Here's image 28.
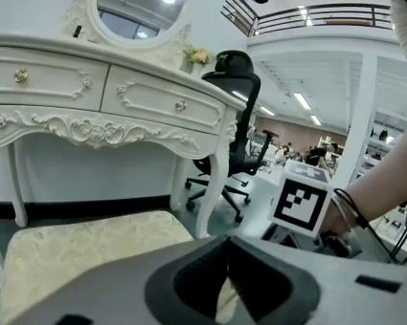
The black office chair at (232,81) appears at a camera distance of seventy-nine centimetres.
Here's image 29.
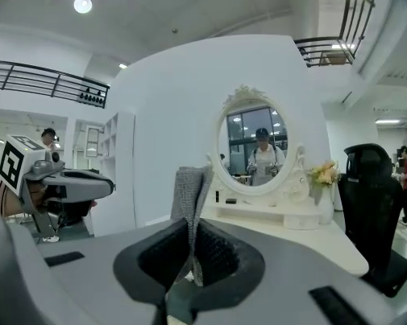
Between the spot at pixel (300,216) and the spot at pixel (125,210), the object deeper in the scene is the spot at pixel (125,210).
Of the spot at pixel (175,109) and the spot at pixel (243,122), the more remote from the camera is the spot at pixel (175,109).
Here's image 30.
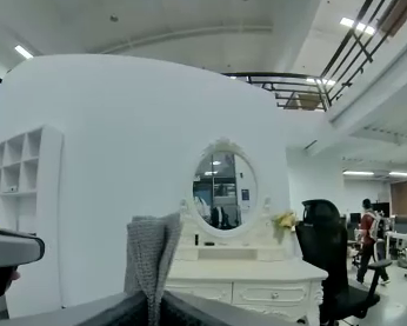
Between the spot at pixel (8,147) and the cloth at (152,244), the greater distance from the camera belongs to the spot at pixel (8,147).
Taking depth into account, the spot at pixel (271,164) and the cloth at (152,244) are one hundred thirty-nine centimetres apart.
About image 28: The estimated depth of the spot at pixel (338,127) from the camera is three hundred seventy-five centimetres.
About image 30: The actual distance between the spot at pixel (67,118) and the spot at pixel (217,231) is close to one hundred eighty-seven centimetres.
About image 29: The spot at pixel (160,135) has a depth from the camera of one hundred twenty-one centimetres.
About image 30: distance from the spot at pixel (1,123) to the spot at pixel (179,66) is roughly two hundred seventy-one centimetres
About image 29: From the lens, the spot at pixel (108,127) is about one hundred seventy-six centimetres away.
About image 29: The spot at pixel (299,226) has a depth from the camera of forty-six centimetres.
